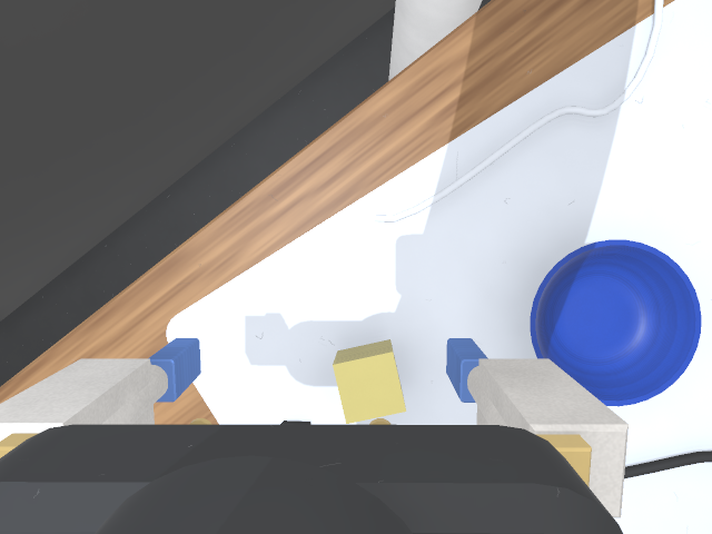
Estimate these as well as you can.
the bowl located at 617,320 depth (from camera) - 26 cm
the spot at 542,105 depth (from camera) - 26 cm
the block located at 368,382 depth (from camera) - 24 cm
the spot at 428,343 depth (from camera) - 27 cm
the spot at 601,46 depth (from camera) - 26 cm
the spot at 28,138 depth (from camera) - 62 cm
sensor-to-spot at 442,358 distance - 27 cm
